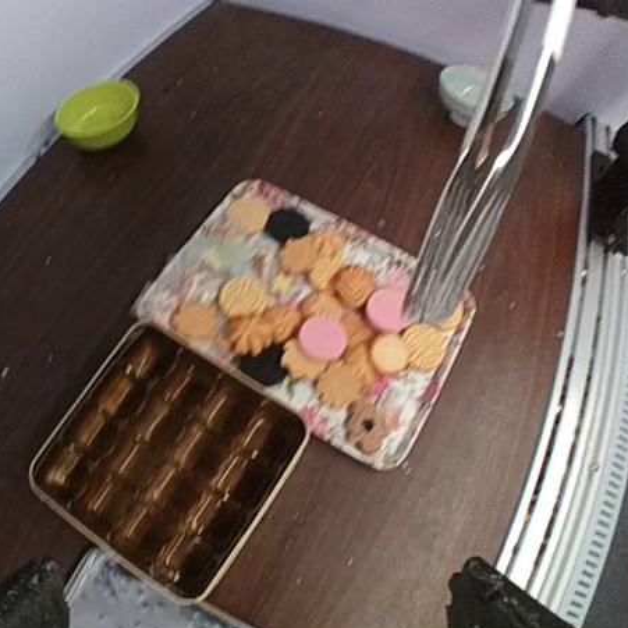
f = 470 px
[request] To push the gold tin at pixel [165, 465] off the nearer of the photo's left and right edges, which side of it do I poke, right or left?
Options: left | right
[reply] right
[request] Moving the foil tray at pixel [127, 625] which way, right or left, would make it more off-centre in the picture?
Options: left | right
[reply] left
